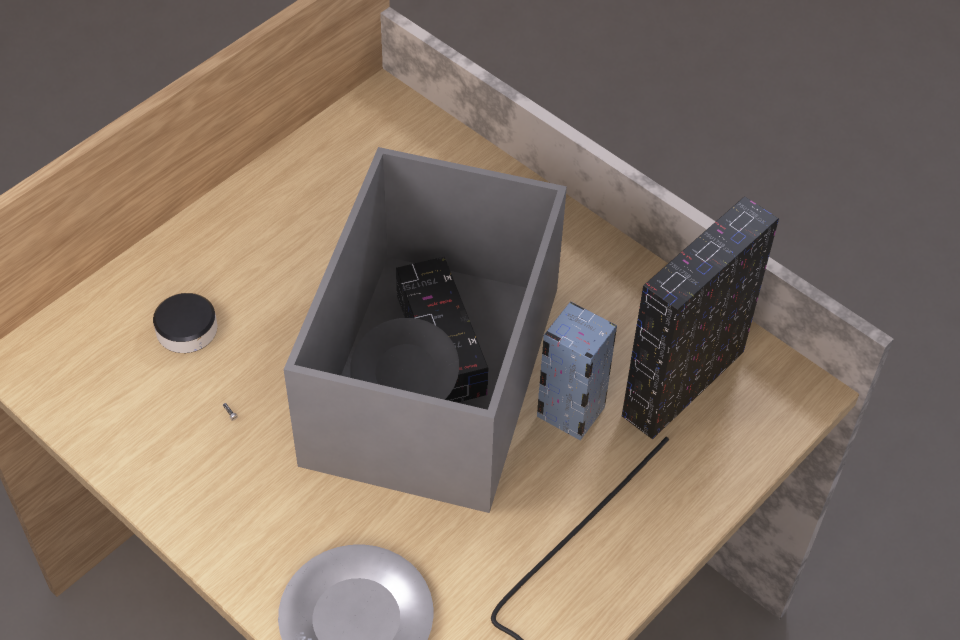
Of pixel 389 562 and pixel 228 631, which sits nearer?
pixel 389 562

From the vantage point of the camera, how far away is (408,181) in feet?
6.799

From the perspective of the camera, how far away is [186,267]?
2.200 metres

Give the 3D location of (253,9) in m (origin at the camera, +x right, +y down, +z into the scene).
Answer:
(-0.524, -0.718, 3.531)

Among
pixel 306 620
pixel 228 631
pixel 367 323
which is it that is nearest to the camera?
pixel 306 620

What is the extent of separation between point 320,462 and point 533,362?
1.070ft

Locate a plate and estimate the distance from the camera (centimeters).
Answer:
(407,357), 201.8 centimeters

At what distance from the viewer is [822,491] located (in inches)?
90.27

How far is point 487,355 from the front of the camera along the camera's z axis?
6.927 ft

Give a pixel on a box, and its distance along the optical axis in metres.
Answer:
(575, 370), 1.922 metres

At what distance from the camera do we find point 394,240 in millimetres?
2180

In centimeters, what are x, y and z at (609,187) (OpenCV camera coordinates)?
(18.7, -19.2, 221.1)

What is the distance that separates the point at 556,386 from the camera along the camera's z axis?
1974 millimetres

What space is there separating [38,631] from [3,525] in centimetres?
22.5

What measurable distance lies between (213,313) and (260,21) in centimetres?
155.9

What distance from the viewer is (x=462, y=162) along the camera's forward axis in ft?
7.659

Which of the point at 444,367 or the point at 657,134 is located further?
the point at 657,134

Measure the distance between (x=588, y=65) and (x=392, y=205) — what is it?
1.429 meters

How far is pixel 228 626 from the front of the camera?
2.593m
